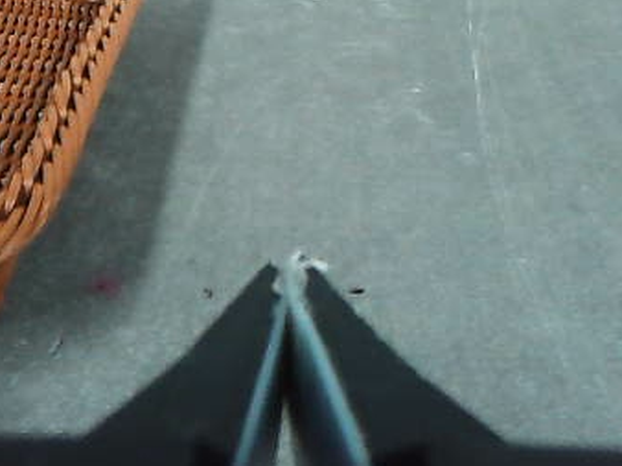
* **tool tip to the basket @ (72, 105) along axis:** 13.7 centimeters
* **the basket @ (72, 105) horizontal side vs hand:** left
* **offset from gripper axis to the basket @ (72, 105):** 7.2 centimeters to the left / 2.0 centimeters down
